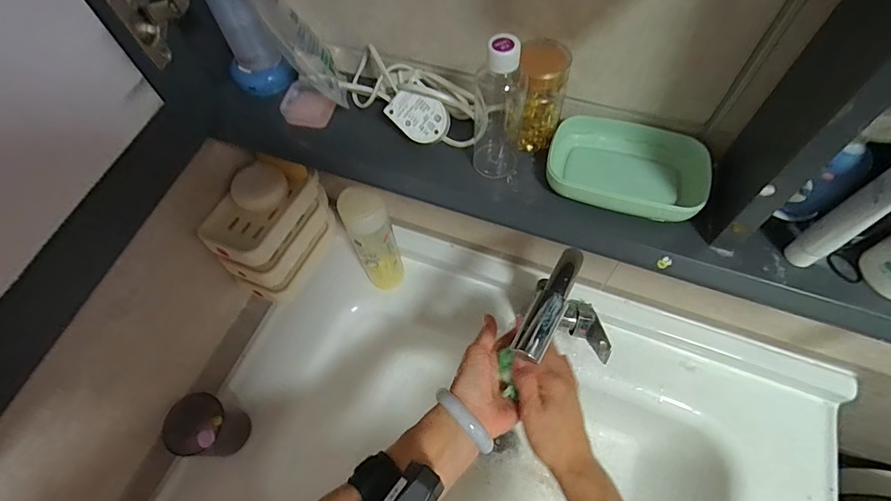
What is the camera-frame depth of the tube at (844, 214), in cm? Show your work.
Edges: (789, 262), (890, 189)
Real span across the view ≈ 8.2 cm
Span in the image = √((890 - 789)² + (262 - 189)²) = 125 px
Focal length ≈ 430 px
Depth = focal length · real span / span in the image = 430 · 8.2 / 125 = 28.2 cm
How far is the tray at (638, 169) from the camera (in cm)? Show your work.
Edges: (548, 149), (711, 187)
Real span across the view ≈ 14.0 cm
Span in the image = √((711 - 548)² + (187 - 149)²) = 167 px
Depth = focal length · real span / span in the image = 430 · 14.0 / 167 = 36.0 cm
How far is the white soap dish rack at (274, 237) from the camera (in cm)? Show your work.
Edges: (315, 170), (236, 279)
Real span across the view ≈ 17.4 cm
Span in the image = √((315 - 236)² + (279 - 170)²) = 135 px
Depth = focal length · real span / span in the image = 430 · 17.4 / 135 = 55.4 cm
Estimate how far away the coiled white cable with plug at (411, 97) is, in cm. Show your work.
Edges: (355, 69), (479, 139)
Real span across the view ≈ 13.3 cm
Span in the image = √((479 - 355)² + (139 - 69)²) = 142 px
Depth = focal length · real span / span in the image = 430 · 13.3 / 142 = 40.3 cm
